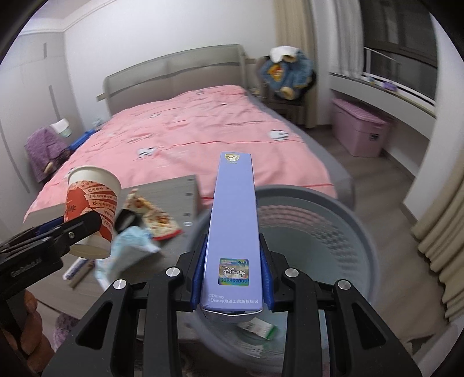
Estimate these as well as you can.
[request] Quick one: in the image, is the blurred bin at (333, 232) right of the purple box at (235, 223) or left of it?
[reply] right
[request] Would the purple box at (235, 223) turn out narrow enough for fingers spreading to 7 cm? Answer yes or no.
[reply] yes
[request] i need to know: does the purple box at (235, 223) go farther from the camera or closer to the camera when it's moved to the blurred bin at (333, 232)?
[reply] farther
